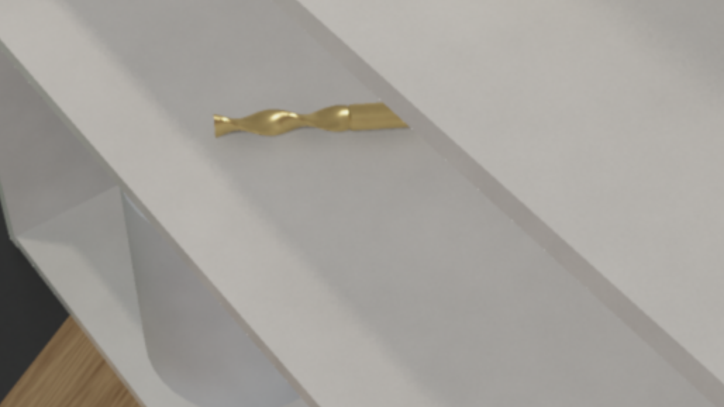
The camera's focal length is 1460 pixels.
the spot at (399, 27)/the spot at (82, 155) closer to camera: the spot at (399, 27)
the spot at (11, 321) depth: 671 millimetres
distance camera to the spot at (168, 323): 597 millimetres
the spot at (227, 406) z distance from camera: 626 millimetres
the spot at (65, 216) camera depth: 704 millimetres
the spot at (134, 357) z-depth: 649 millimetres
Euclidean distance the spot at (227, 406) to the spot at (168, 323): 53 millimetres
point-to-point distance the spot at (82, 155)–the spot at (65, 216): 35 millimetres
